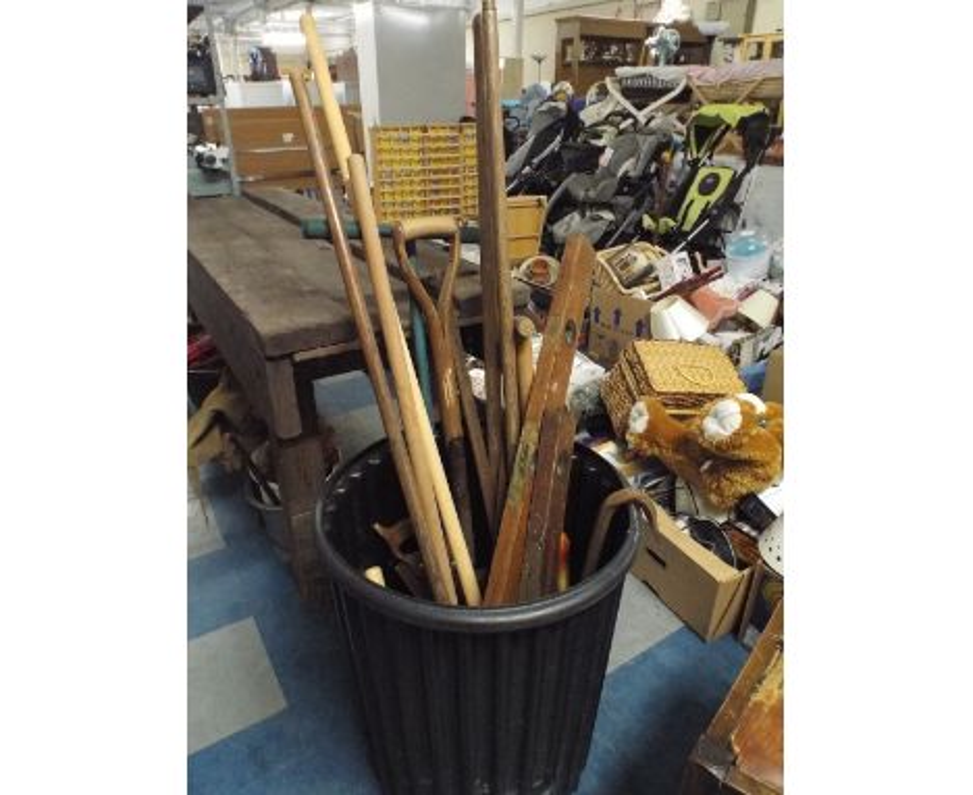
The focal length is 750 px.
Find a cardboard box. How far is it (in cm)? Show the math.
Position in the image: (691, 579)
Edge pixels: (643, 533), (737, 623)
Size in pixels = √((737 - 643)² + (623 - 533)²) = 130 px
True size ≈ 30.2 cm
Distance from the camera = focal length × true size / size in pixels = 750 × 30.2 / 130 = 174.2 cm
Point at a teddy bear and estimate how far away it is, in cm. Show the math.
Position in the image: (714, 444)
Edge pixels: (628, 431), (782, 456)
Size in pixels = √((782 - 628)² + (456 - 431)²) = 156 px
True size ≈ 37.2 cm
Distance from the camera = focal length × true size / size in pixels = 750 × 37.2 / 156 = 178.8 cm
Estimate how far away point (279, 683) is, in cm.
163.2
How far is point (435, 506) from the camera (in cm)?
122.0
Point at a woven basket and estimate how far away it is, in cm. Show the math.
Position in the image: (668, 379)
Edge pixels: (601, 390), (734, 369)
Size in pixels = √((734 - 601)² + (390 - 369)²) = 135 px
True size ≈ 37.6 cm
Distance from the camera = focal length × true size / size in pixels = 750 × 37.6 / 135 = 208.9 cm
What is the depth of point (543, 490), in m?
1.173
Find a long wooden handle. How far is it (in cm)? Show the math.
Position in the image: (377, 365)
Edge pixels: (290, 73), (448, 602)
Size in pixels = √((448 - 290)² + (602 - 73)²) = 552 px
True size ≈ 88.9 cm
Distance from the camera = focal length × true size / size in pixels = 750 × 88.9 / 552 = 120.8 cm
